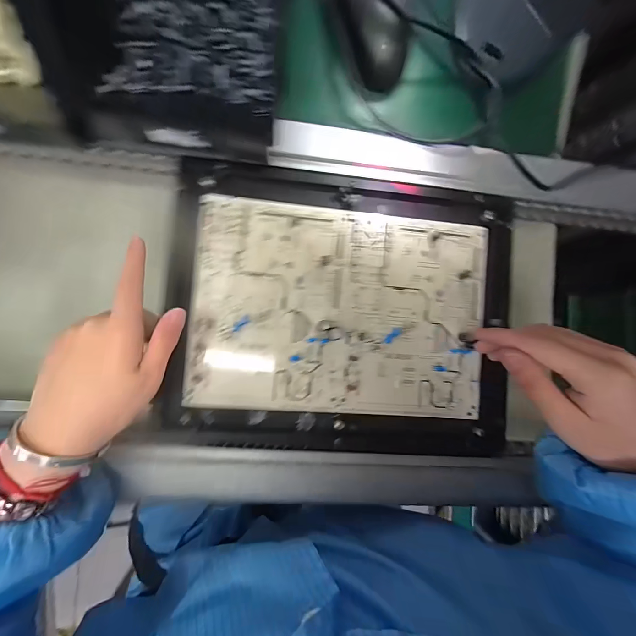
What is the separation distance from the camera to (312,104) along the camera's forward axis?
0.293 m

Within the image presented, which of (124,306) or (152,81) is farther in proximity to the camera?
(152,81)

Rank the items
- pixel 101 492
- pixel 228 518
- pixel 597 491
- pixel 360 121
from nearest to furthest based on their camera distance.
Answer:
pixel 597 491
pixel 101 492
pixel 360 121
pixel 228 518

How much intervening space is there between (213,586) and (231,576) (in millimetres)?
13

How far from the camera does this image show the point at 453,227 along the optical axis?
0.311 meters

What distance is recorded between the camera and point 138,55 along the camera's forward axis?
0.252 metres

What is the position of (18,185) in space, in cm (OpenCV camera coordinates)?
(-37.7, -16.7, 37.4)

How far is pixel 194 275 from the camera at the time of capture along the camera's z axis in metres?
0.279

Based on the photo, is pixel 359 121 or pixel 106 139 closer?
pixel 106 139

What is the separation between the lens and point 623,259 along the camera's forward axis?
594mm

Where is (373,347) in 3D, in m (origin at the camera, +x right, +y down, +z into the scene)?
(0.055, 0.029, 0.295)

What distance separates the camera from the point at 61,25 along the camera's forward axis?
0.197m

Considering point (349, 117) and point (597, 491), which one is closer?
point (597, 491)

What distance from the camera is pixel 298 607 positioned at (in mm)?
194

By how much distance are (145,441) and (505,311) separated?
1.198 feet

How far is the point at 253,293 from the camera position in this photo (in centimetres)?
28.7

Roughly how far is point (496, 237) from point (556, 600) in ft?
0.979

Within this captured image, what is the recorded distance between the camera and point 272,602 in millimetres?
202

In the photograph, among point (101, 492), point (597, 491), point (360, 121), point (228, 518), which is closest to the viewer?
point (597, 491)

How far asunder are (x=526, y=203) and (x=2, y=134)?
18.48 inches

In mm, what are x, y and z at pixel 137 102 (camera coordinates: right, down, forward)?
(-148, -176, 244)

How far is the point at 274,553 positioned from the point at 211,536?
0.173 m

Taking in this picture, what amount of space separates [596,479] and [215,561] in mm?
289
